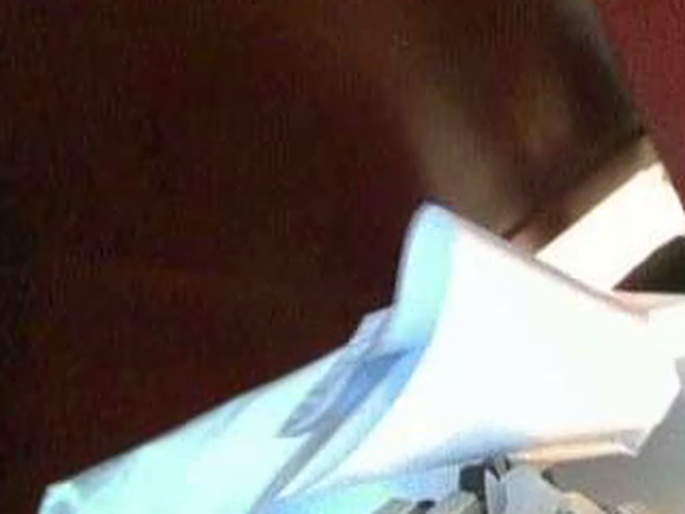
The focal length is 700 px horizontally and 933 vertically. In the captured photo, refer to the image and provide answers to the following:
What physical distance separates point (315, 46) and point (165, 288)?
0.314 meters

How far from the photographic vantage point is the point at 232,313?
0.909m

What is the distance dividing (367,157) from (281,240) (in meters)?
0.144

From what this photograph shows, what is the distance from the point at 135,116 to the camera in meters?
0.633

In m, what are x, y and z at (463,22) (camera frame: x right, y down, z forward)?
(0.123, -0.178, 0.694)

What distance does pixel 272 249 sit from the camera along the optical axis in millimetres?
897

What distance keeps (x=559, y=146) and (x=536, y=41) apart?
0.273 metres

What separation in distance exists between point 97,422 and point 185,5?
33.9 cm

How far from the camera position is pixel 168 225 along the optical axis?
2.541ft

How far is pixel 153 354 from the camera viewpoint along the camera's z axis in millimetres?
807

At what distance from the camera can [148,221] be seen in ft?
2.485

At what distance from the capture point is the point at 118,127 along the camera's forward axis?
2.085ft

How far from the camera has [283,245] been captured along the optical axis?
90.0 cm

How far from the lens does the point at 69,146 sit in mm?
634

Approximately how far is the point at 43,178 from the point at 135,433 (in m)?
0.219

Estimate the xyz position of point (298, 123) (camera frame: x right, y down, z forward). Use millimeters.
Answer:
(-40, -101, 722)

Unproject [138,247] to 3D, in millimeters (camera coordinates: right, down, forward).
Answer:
(-210, -8, 787)
